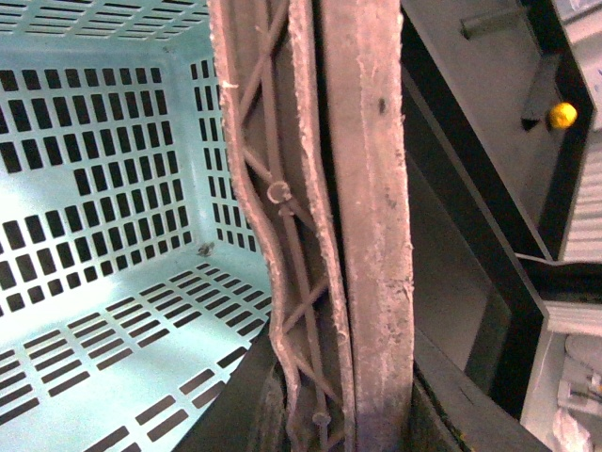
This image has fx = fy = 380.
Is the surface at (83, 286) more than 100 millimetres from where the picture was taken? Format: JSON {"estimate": true}
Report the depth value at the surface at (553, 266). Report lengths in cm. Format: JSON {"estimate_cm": 87.4}
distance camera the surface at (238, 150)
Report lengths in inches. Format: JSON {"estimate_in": 2.9}
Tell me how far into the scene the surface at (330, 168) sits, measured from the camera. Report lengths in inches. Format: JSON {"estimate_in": 2.8}
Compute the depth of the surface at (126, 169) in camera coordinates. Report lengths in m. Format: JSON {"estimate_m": 0.322}
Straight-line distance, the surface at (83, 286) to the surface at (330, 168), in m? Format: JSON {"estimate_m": 0.311}
